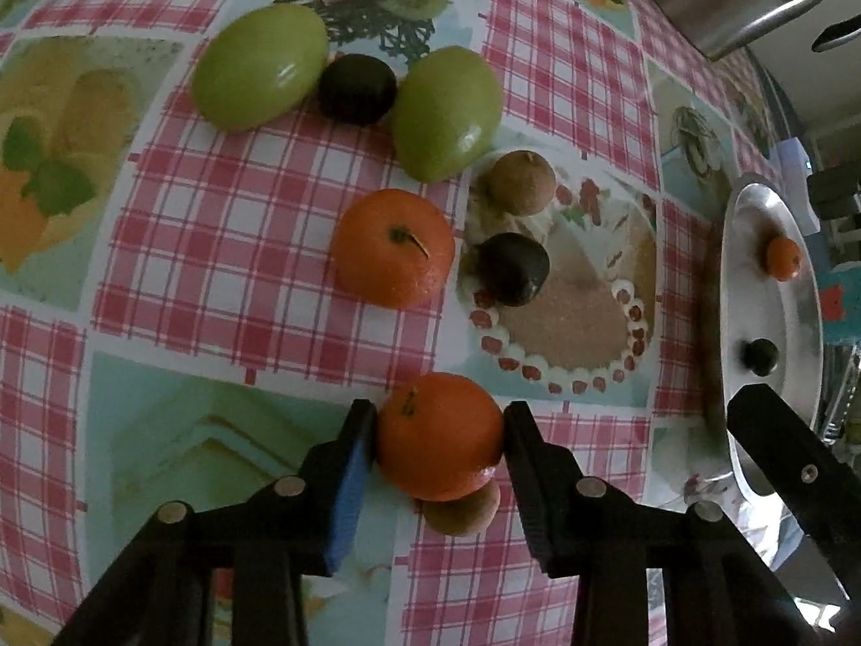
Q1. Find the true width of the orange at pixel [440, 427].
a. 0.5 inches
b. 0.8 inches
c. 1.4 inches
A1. c.

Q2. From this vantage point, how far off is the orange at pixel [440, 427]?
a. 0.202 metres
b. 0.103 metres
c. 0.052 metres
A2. b.

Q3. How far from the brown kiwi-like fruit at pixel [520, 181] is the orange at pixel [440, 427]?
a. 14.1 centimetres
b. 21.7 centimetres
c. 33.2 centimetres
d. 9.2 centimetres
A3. d.

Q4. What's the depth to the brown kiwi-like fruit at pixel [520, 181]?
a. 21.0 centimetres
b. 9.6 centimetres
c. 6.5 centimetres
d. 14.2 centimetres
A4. d.

